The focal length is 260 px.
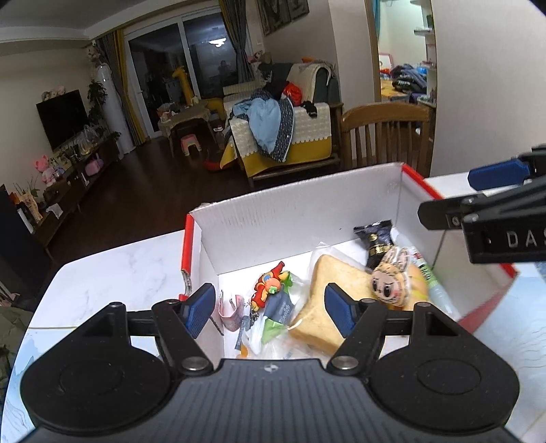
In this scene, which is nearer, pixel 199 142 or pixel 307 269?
pixel 307 269

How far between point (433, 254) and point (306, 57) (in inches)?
93.17

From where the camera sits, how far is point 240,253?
32.4cm

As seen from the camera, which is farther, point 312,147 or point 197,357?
point 312,147

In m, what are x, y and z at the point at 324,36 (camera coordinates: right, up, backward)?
(0.414, 1.443, -1.506)

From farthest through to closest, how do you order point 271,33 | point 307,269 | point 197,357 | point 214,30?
point 214,30 → point 271,33 → point 307,269 → point 197,357

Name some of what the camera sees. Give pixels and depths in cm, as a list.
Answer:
- wrapped bread slice [316,312]: 21.7 cm

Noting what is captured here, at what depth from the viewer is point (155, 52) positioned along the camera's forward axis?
3.285 m

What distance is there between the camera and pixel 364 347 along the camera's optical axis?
6.4 cm

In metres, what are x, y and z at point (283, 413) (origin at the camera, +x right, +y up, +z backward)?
(0.003, -0.039, -0.043)

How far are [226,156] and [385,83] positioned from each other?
2.881 m

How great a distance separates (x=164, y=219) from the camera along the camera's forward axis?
6.247 feet

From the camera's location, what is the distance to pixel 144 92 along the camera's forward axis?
367.8cm

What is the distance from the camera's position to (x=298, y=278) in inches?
10.47

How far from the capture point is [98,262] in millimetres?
415

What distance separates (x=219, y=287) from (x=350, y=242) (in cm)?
19.0

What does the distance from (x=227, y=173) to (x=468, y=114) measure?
2.012 metres

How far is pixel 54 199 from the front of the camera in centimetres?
198.6
